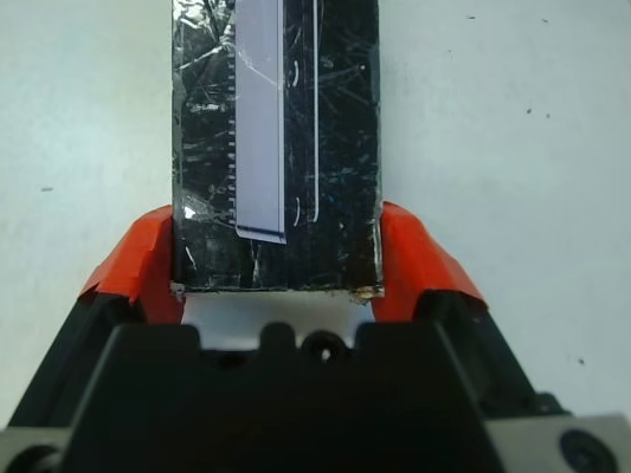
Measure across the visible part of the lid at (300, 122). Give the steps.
Real size ≈ 6.1 cm
Edge pixels: (172, 123), (377, 122)
Size in the image = √((377 − 172)² + (123 − 122)²) = 205 px
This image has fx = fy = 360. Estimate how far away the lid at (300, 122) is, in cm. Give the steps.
Distance = focal length × real size ÷ size in the image = 360 × 6.1 ÷ 205 = 10.7 cm
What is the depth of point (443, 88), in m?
0.165
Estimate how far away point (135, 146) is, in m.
0.151
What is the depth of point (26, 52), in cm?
15.8
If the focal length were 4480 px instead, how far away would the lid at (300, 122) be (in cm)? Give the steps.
Distance = focal length × real size ÷ size in the image = 4480 × 6.1 ÷ 205 = 133.3 cm
